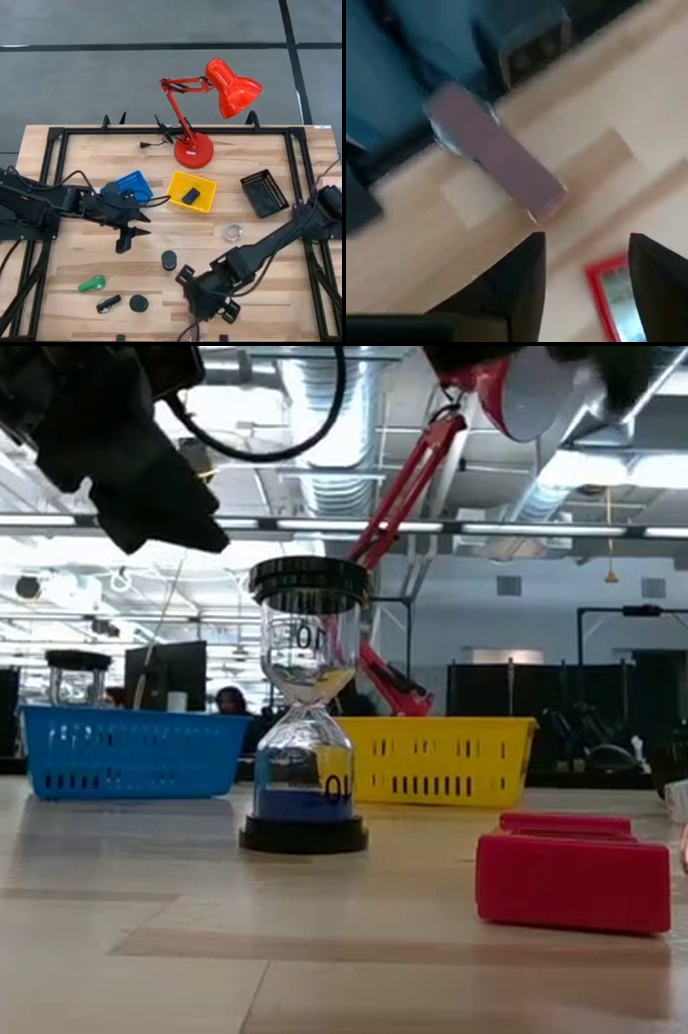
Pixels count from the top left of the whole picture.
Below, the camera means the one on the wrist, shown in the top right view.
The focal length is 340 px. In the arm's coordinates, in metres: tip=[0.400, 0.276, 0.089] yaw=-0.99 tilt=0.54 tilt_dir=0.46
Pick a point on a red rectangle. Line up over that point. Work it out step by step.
Red rectangle: at (619, 297)
Where the gripper would land: (562, 250)
Offset right in the image ≈ 0.031 m
Offset up in the image ≈ -0.026 m
Image right, in the arm's axes = (cos(yaw), sin(yaw)) = (cos(-0.99), sin(-0.99)) = (0.549, -0.836)
Image up, in the arm's axes = (-sin(yaw), cos(yaw)) = (0.836, 0.549)
Move = offset right × image right + offset up × image up = 0.031 × (0.549, -0.836) + (-0.026) × (0.836, 0.549) = (-0.005, -0.040) m
Goal = tip + move = (0.400, 0.276) + (-0.005, -0.040) = (0.395, 0.236) m
Distance to move = √((-0.005)² + (-0.040)²) = 0.040 m
Lined up before moving (within 0.02 m)? 0.040 ≥ 0.02, so no
